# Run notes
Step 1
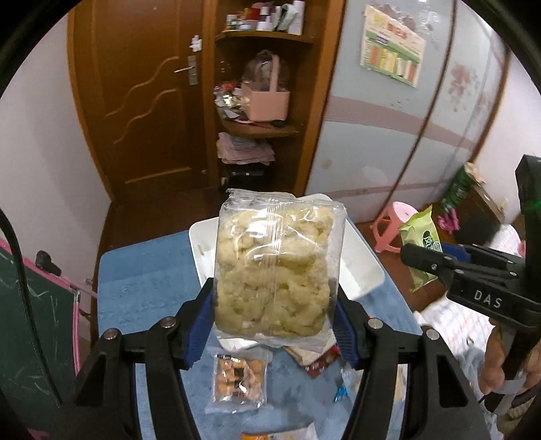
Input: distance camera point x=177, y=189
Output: around 57.8 inches
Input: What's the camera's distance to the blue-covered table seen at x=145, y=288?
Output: around 14.4 inches
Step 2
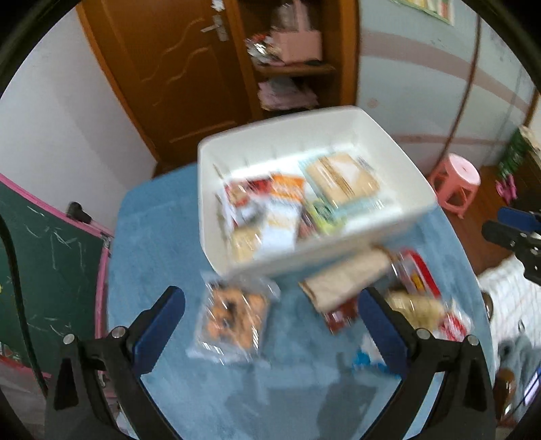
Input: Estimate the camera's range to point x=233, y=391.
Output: around 8.3 inches
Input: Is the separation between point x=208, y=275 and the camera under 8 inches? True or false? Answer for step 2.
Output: false
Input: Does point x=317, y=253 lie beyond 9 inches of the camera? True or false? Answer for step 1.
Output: false
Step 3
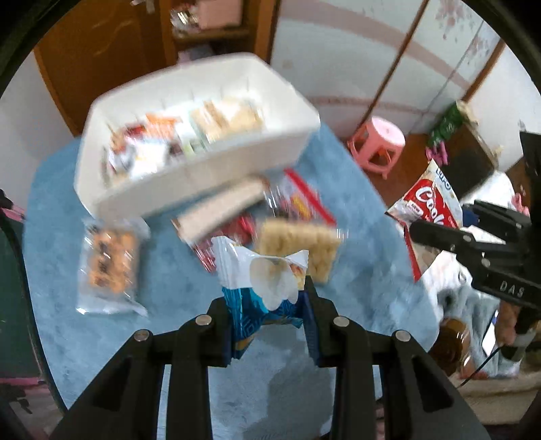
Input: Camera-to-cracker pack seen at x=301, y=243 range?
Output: around 7.6 inches
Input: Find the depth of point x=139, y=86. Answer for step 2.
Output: around 36.1 inches
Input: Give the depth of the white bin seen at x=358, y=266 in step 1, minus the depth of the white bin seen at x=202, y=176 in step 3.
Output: 6.4 inches
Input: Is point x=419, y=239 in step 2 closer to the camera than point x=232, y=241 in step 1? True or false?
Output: false
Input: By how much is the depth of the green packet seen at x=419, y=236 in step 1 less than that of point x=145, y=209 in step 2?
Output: 9.1 inches
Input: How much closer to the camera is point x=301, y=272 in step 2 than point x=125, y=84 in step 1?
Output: 18.7 inches
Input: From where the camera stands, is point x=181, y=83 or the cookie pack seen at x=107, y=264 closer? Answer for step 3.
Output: the cookie pack seen at x=107, y=264
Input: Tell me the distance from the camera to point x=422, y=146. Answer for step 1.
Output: around 39.8 inches
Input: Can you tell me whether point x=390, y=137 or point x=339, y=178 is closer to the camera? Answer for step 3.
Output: point x=339, y=178
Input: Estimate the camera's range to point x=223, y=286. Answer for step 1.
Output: around 3.8 inches
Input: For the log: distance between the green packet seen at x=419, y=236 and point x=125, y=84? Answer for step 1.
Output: around 55.8 inches
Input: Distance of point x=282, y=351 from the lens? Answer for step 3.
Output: around 8.0 inches
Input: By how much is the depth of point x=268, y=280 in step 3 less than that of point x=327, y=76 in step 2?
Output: 22.6 inches
